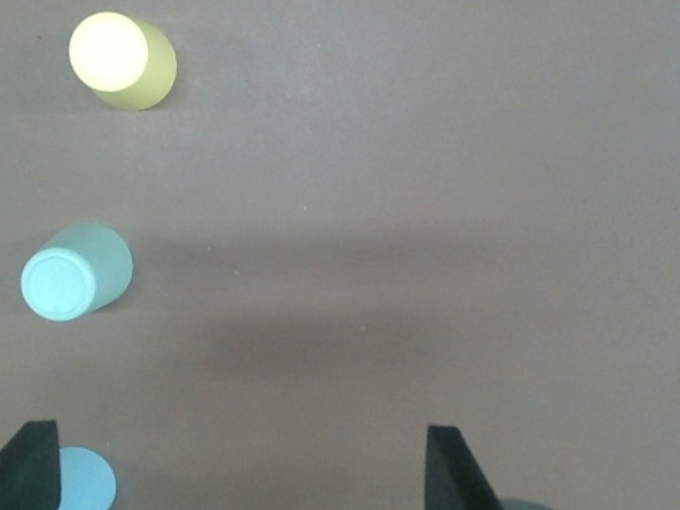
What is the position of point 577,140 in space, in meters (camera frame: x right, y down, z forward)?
(0.209, -0.101, 0.558)

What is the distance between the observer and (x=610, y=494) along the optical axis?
0.620 m

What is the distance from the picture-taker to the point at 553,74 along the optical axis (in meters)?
0.546

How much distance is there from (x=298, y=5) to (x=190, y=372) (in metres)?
0.335

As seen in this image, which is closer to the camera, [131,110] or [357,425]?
[131,110]

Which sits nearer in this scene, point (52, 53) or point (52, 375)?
point (52, 53)

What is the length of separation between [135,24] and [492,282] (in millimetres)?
370

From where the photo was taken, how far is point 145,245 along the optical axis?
1.753ft

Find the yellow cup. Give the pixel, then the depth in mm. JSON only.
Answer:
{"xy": [122, 60], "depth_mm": 424}

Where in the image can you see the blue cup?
(69, 509)

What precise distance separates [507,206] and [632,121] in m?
0.133

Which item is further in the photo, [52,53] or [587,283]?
[587,283]

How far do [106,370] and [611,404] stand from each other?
0.464m

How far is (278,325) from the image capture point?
0.559 metres

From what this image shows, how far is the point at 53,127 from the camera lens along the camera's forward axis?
50.8 cm

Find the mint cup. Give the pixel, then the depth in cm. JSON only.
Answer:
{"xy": [76, 272], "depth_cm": 44.9}

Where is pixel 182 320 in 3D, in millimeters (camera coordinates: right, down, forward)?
(-140, 58, 549)

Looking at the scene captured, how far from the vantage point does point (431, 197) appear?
55.3cm

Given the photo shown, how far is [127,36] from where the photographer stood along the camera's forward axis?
0.420m

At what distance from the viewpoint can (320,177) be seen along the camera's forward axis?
0.540 metres
